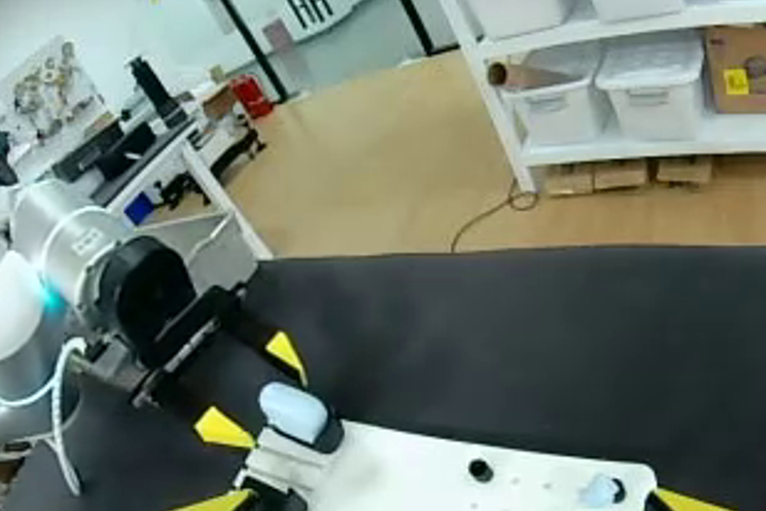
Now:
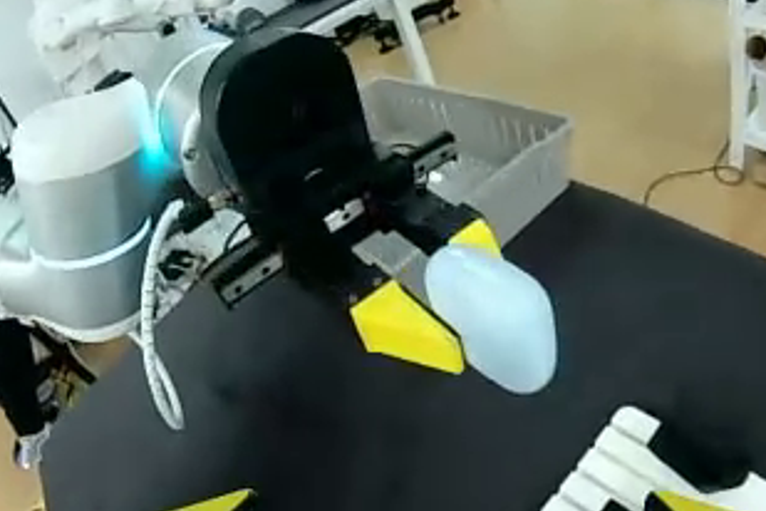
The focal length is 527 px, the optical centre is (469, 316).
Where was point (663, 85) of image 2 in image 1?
[452, 143]
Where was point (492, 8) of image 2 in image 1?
[296, 127]
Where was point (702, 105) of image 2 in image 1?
[490, 147]
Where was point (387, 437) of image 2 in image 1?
[144, 497]
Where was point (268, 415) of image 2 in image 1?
out of view
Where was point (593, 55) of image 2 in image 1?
[387, 140]
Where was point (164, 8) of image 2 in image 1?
out of view
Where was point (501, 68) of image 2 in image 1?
[310, 182]
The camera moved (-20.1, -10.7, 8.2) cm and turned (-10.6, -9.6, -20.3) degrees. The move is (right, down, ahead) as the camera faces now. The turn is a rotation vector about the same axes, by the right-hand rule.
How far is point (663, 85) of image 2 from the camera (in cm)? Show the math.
Same point in image 1: (452, 143)
Lens distortion: too large to triangulate
Estimated depth ≈ 202.0 cm
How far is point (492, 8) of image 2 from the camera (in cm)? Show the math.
Same point in image 1: (296, 127)
Lens distortion: too large to triangulate
Estimated depth ≈ 319.5 cm
